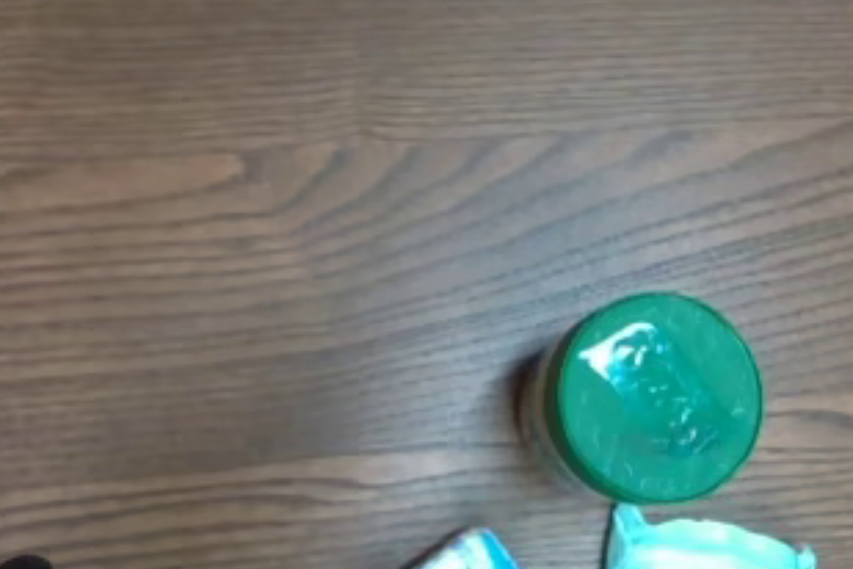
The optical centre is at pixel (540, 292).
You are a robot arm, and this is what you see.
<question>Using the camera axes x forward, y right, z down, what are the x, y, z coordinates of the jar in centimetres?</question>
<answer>(27.0, 3.1, 3.0)</answer>
